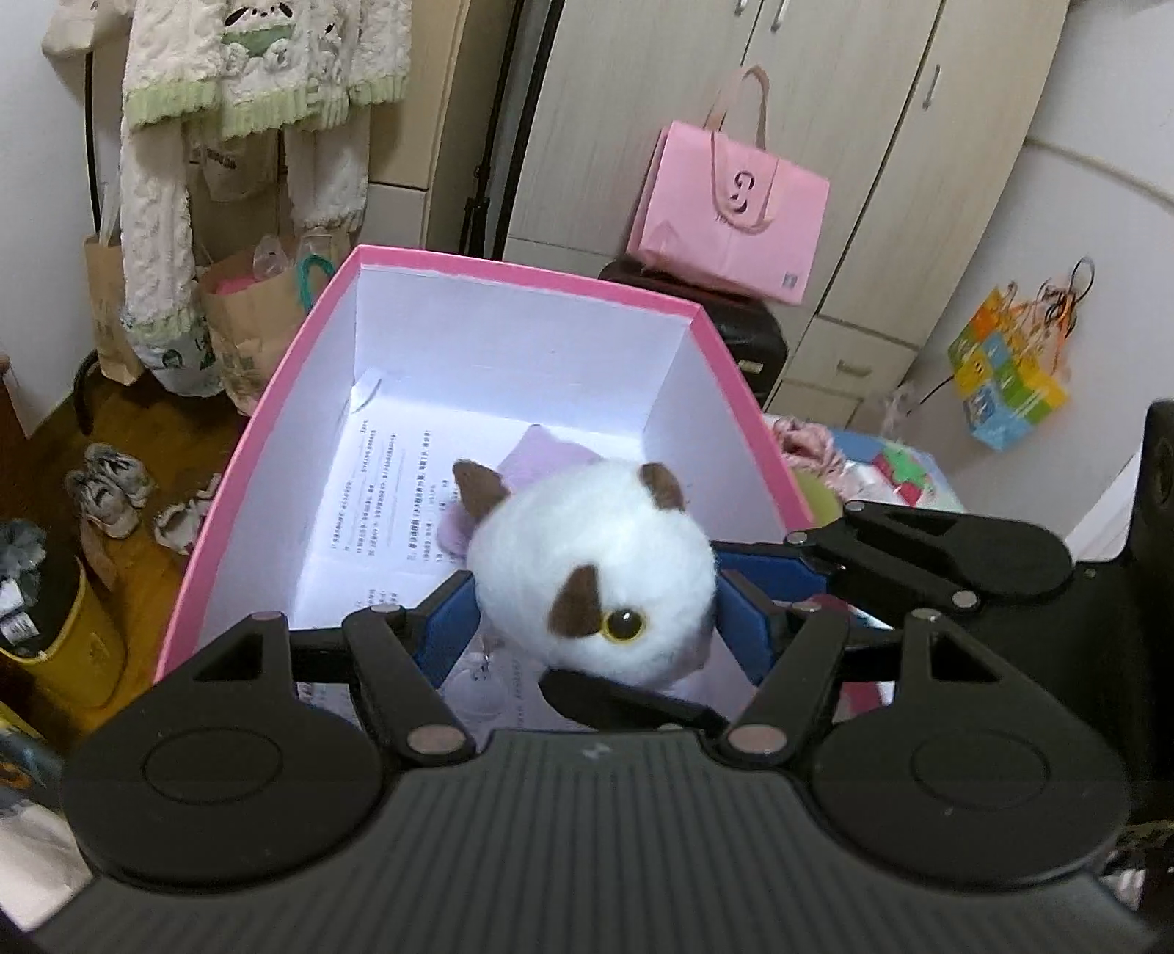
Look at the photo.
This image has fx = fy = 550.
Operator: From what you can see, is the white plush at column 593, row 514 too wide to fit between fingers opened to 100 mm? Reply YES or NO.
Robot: NO.
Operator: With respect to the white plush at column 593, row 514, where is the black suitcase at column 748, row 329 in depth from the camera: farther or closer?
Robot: Farther.
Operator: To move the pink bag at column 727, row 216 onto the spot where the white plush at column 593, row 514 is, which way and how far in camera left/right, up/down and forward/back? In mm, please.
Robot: Left 233 mm / down 422 mm / back 730 mm.
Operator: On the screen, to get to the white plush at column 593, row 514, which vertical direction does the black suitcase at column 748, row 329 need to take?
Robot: Down.
